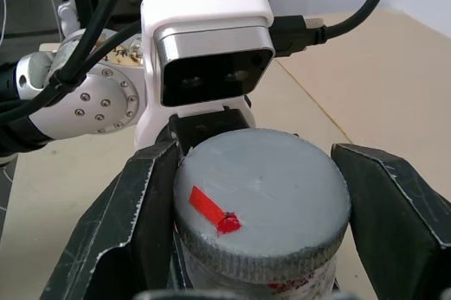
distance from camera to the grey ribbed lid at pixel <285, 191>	86 mm
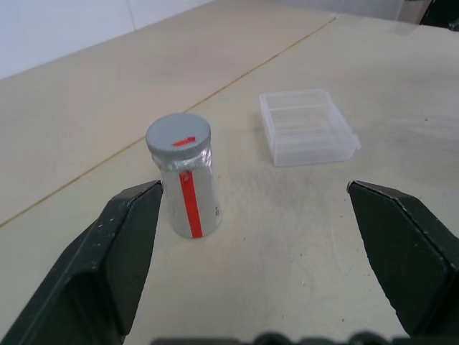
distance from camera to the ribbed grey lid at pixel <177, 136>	202 mm
